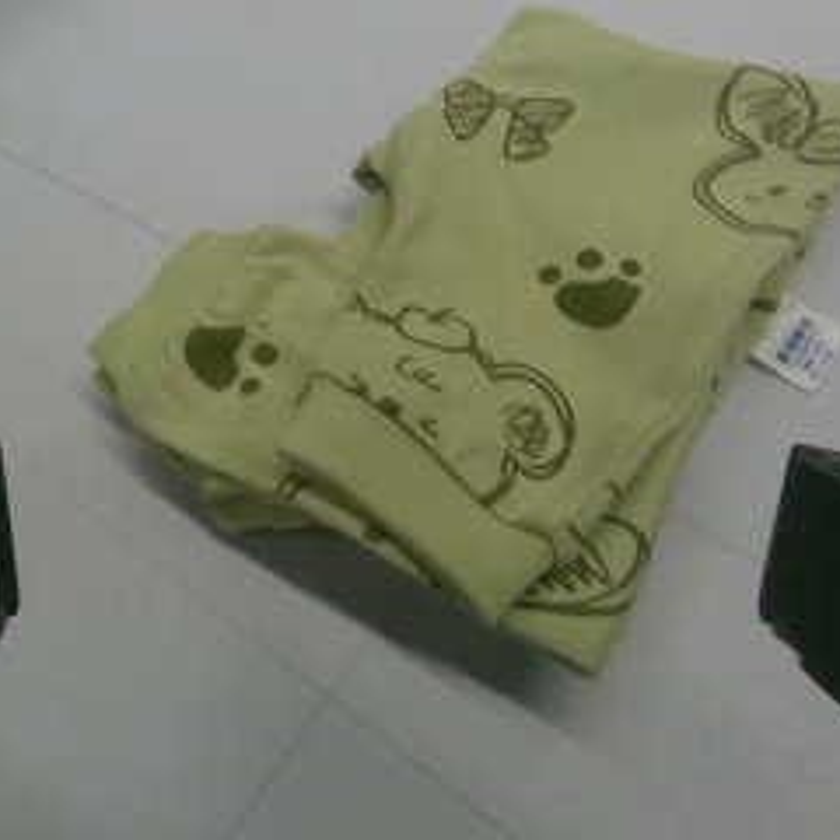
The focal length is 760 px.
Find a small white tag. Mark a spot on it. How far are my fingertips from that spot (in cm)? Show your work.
Where the fingertips would meet: pixel (374, 463), depth: about 11.2 cm
Small white tag: pixel (803, 341), depth: about 22.6 cm
Forward = object depth - fingertip depth = 22.6 - 11.2 = 11.4 cm
Right of the fingertips: about 13.8 cm
Down from the fingertips: about -3.0 cm
Total distance = sqrt(forward^2 + right^2 + down^2) = sqrt(11.4^2 + 13.8^2 + (-3.0)^2) = 18.1 cm
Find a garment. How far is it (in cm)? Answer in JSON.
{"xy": [435, 383], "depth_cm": 18.9}
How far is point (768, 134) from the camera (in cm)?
24.2
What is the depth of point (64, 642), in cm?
20.1
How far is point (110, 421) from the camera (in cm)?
23.5
